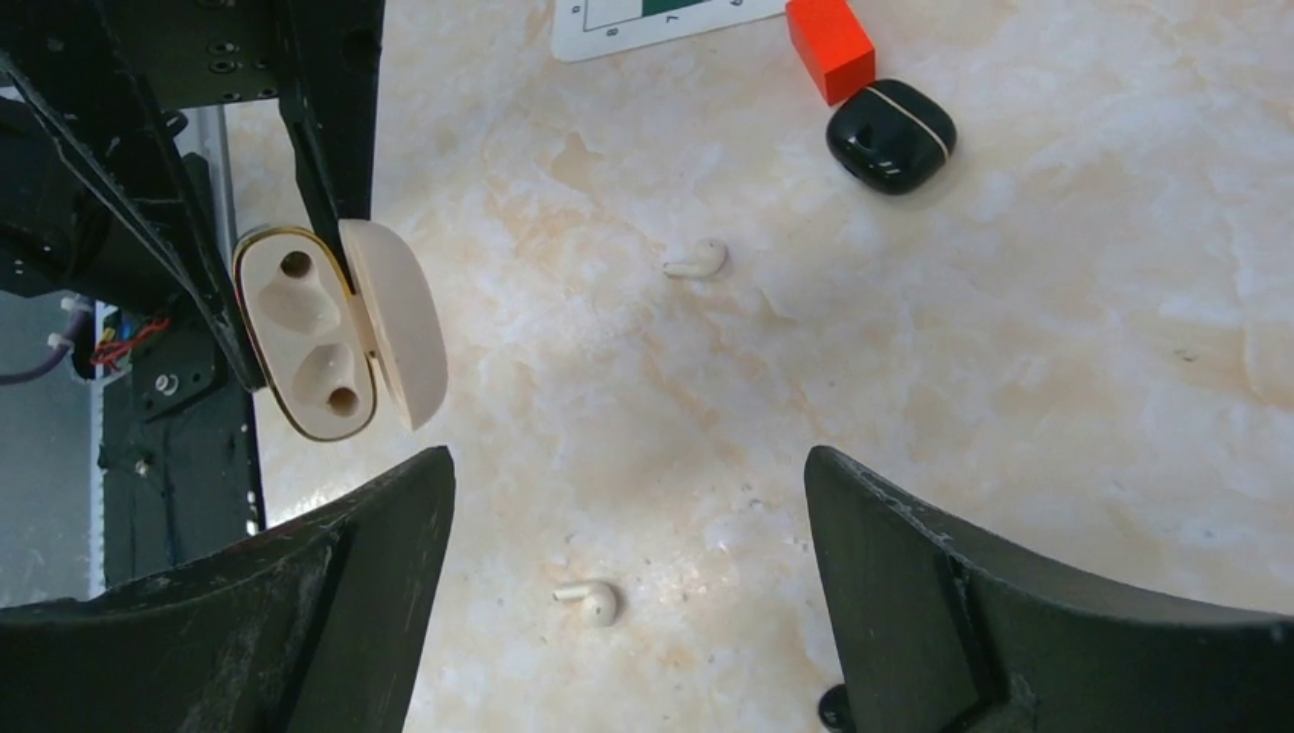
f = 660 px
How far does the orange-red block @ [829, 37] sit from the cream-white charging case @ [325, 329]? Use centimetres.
27

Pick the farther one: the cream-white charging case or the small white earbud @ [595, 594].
small white earbud

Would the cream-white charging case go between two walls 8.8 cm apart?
Yes

